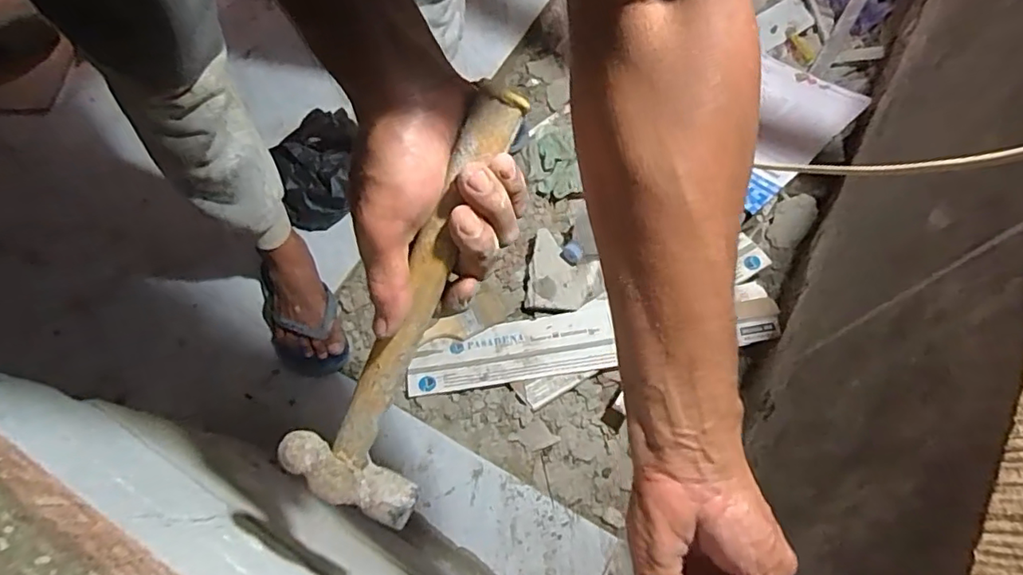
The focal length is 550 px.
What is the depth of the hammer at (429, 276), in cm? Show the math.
Edges: (482, 81), (341, 505)
Real size parallel to the image plane ≈ 26.0 cm
Size in pixels = sqrt((482 - 341)^2 + (505 - 81)^2) = 447 px
Distance from the camera = focal length * real size / size in pixels = 550 * 26.0 / 447 = 32.0 cm
